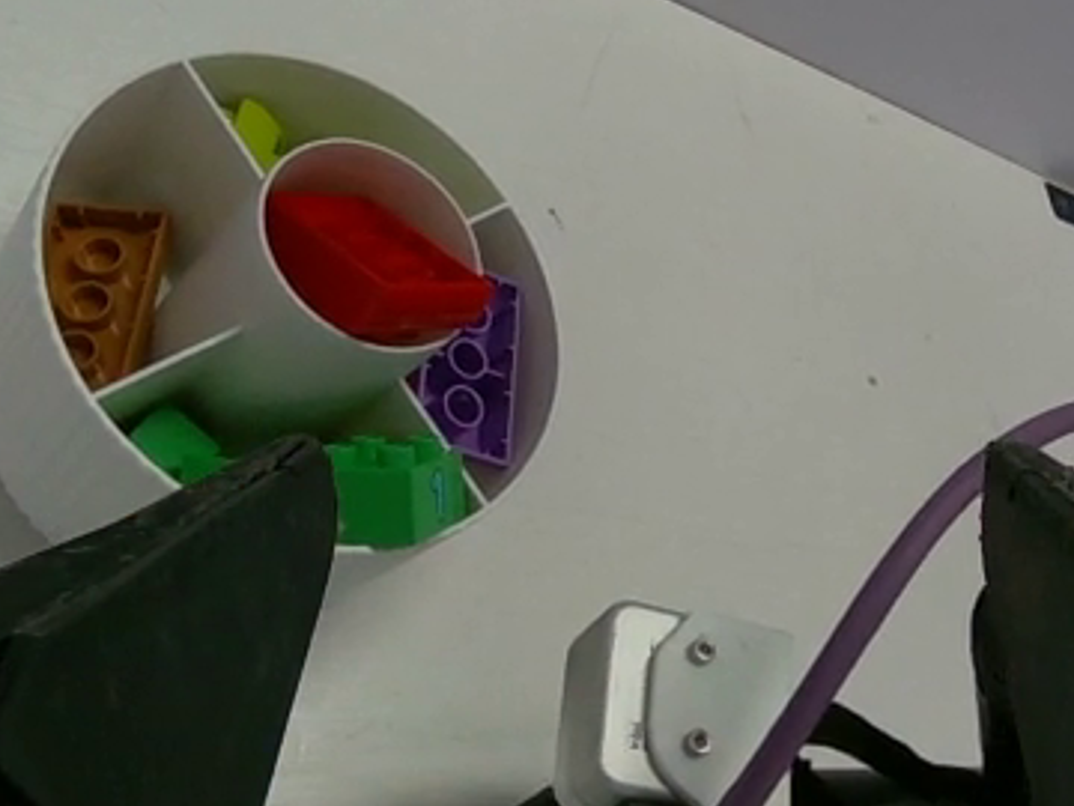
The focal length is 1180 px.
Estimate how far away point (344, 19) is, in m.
0.489
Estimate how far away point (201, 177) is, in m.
0.328
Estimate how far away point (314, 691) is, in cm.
36.4
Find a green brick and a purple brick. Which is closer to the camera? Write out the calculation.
Green brick: pixel (401, 488), depth ≈ 28.7 cm
Purple brick: pixel (466, 383), depth ≈ 34.7 cm
Comparison: 28.7 < 34.7
Closer: green brick
